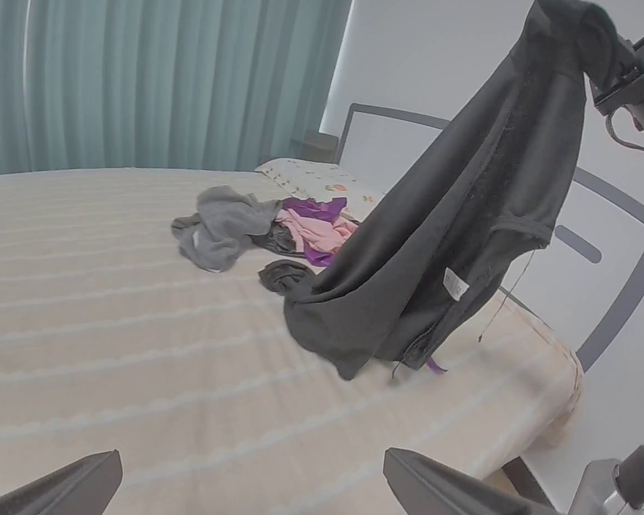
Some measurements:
Determine whether pixel [137, 462] is located at a distance greater than 10 centimeters from the camera.
Answer: yes
What is the true 3D distance from pixel [199, 123] to pixel [90, 216] (centimeters)? Use a full sentence.
Answer: Pixel [199, 123] and pixel [90, 216] are 110.8 centimeters apart.
Estimate how far pixel [137, 462] lies from pixel [390, 175] in the physical scene. Give it in centimeters. Use a full sentence.
Answer: The straight-line distance between pixel [390, 175] and pixel [137, 462] is 134.0 centimeters.
